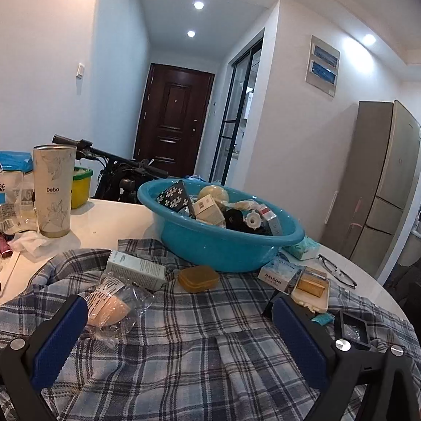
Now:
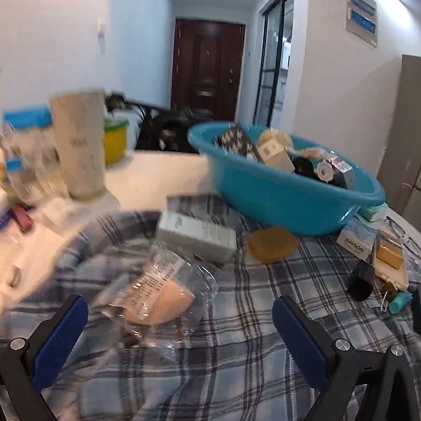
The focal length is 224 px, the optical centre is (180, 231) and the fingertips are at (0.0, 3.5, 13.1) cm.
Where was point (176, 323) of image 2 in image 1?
[117, 327]
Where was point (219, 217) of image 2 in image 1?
[157, 258]
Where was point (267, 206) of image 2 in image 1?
[196, 250]
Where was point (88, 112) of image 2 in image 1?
[62, 164]
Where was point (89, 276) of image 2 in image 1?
[56, 292]
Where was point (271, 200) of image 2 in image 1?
[197, 245]
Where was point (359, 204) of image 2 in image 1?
[278, 246]
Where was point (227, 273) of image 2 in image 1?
[157, 297]
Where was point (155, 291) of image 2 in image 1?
[101, 301]
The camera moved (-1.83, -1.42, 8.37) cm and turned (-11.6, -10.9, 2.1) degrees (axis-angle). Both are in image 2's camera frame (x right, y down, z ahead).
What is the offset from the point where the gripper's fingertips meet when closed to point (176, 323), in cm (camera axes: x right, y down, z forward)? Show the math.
Same point in image 1: (117, 327)
Lens distortion: too large to triangulate
Depth by eye ≈ 17.1 cm
Right of the camera ≈ -0.3 cm
Down from the camera ≈ 7.5 cm
From the fingertips = (right, down, depth) − fingertips = (-0.3, 7.5, 17.1) − (0.0, 3.5, 13.1) = (-0.3, 4.0, 4.0) cm
Between the fingers? no
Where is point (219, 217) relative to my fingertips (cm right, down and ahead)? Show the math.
Same point in image 1: (157, 258)
Lens distortion: small
With the camera's turn undone = (157, 258) rotated by (11.6, 10.9, -2.1) degrees = (200, 212)
Disparity in x = 200 − 219 = -19 px
Pixels from centre = 200 − 180 = 20 px
Depth = (focal length × move right − pixels from centre × move ahead) ÷ disparity = (224 × (-1.83) − 20 × 8.37) ÷ (-19) = (-409.92 − 167.4) ÷ (-19) = -577.32 ÷ (-19) = 30.4 cm
Right of the camera = (x − centre x) × depth ÷ focal length = (219 − 180) × 30.4 ÷ 224 = 5.3 cm
Down from the camera = (y − centre y) × depth ÷ focal length = (217 − 231) × 30.4 ÷ 224 = -1.9 cm
From the fingertips = (right, down, depth) − fingertips = (5.3, -1.9, 30.4) − (0.0, 3.5, 13.1) = (5.3, -5.4, 17.3) cm
Between the fingers? no
